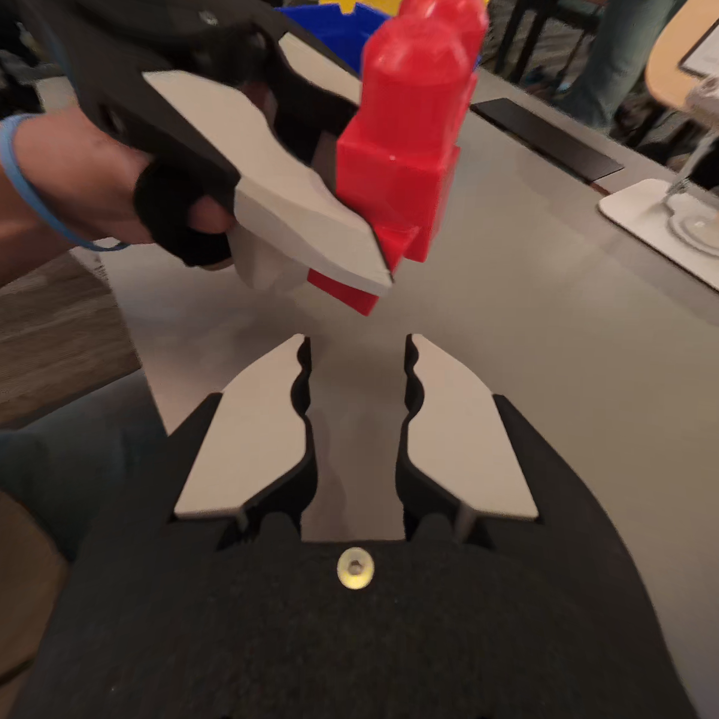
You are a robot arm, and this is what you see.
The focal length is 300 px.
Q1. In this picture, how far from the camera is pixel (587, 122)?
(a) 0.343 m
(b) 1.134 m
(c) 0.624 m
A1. b

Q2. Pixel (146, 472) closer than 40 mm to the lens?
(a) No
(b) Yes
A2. a

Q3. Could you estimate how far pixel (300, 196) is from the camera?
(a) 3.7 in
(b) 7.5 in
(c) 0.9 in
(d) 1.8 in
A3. a

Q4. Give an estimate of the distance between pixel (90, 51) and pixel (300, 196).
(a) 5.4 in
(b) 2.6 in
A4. b

